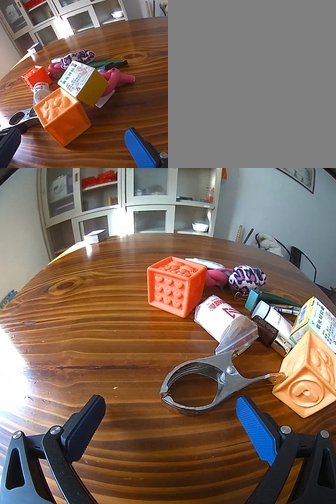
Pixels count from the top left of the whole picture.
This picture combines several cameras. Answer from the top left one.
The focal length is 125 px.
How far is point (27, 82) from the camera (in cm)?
32.4
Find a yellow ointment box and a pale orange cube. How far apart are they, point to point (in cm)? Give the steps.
Yellow ointment box: pixel (83, 81), depth ~ 15.8 cm
Pale orange cube: pixel (60, 116), depth ~ 14.7 cm
Gap across the image ~ 5.0 cm
Depth gap = 15.8 - 14.7 = 1.1 cm
Distance = sqrt(gap across the image**2 + depth gap**2) = sqrt(5.0**2 + 1.1**2) = 5.1 cm
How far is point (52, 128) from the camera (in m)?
0.147
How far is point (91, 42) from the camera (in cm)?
46.1
